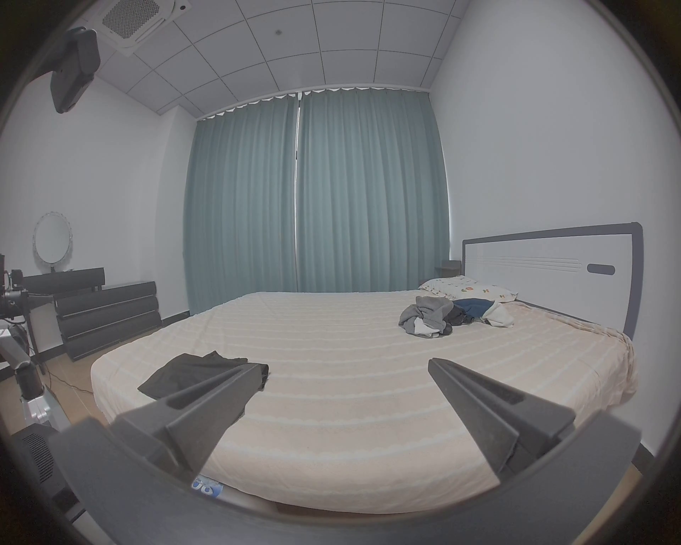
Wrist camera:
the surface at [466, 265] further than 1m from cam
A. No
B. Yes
B
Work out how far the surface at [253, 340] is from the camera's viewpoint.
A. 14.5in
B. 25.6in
B
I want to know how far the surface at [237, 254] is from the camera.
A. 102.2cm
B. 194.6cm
B
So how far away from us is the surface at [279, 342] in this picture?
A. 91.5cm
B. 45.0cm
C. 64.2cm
C
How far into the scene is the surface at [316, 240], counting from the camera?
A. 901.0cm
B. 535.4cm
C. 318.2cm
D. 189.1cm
D
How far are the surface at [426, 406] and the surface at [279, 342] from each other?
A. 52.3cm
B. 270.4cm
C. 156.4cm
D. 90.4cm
A
